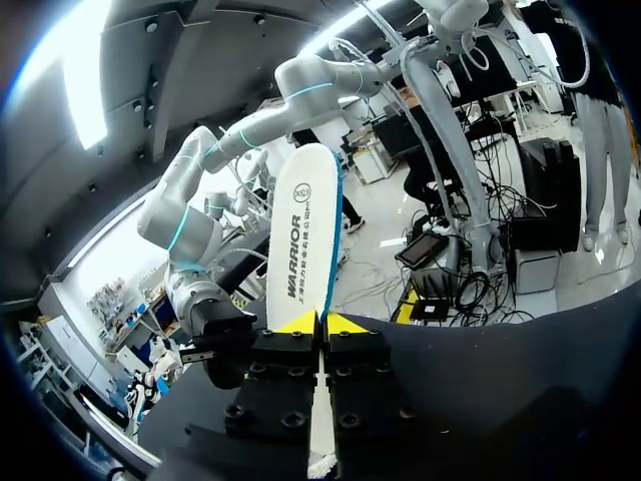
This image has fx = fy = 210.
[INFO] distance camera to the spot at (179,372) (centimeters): 78.6
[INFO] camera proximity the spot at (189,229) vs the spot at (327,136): spot at (189,229)
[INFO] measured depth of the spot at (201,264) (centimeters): 33.2
